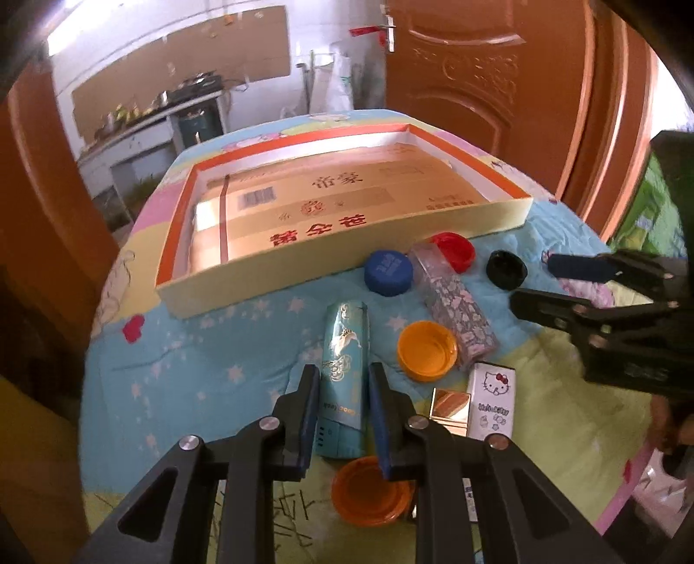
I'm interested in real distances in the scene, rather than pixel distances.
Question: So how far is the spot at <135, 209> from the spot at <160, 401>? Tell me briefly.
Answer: Around 189.7 cm.

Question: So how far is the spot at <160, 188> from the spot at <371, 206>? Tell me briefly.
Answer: Around 33.4 cm.

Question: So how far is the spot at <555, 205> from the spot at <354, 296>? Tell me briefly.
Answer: Around 29.7 cm.

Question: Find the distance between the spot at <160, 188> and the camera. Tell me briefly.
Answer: 30.9 cm or so.

